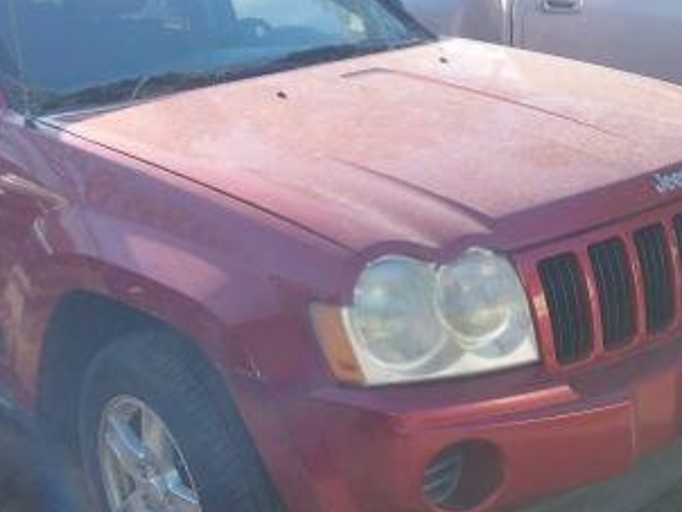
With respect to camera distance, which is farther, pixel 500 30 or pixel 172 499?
pixel 500 30

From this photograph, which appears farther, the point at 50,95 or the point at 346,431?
the point at 50,95

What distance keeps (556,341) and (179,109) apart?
1251mm

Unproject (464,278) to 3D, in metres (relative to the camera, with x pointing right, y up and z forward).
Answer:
(0.25, -0.05, 2.66)

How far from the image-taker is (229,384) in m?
2.74

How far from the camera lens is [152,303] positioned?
2.87 m

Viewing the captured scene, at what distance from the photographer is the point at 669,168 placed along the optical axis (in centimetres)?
310

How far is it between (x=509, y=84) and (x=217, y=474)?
1.53 metres

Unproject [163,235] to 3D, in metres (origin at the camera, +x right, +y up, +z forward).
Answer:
(-0.40, 0.05, 2.86)

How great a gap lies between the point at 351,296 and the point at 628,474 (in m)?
0.77

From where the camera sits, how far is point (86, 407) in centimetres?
322

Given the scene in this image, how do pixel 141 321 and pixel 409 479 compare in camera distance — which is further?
pixel 141 321

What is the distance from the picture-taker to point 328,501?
2.61m

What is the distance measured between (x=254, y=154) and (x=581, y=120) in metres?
0.89

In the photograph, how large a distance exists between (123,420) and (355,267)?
3.00 feet

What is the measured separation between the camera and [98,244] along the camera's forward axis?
3.01 m

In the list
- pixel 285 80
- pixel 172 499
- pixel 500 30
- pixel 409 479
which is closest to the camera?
pixel 409 479

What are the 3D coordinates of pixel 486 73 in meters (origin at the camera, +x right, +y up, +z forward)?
(0.43, 0.54, 3.87)

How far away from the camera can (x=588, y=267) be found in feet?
9.19

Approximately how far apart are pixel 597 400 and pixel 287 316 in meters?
0.67

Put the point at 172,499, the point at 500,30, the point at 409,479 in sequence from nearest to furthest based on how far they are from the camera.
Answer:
1. the point at 409,479
2. the point at 172,499
3. the point at 500,30

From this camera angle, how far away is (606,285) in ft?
9.34

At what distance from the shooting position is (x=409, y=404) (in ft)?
8.39
